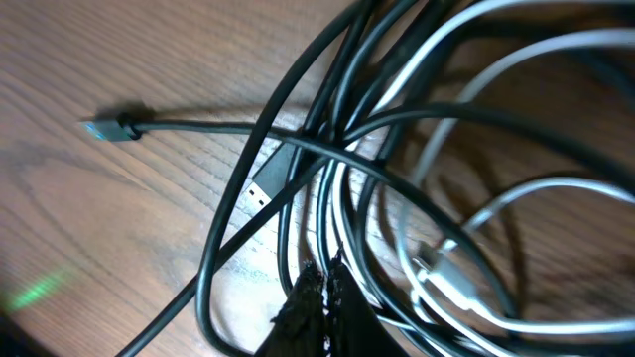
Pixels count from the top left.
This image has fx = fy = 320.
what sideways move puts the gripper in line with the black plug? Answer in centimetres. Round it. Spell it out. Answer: Ten centimetres left
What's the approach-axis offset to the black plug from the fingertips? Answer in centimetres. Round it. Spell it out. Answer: Seven centimetres
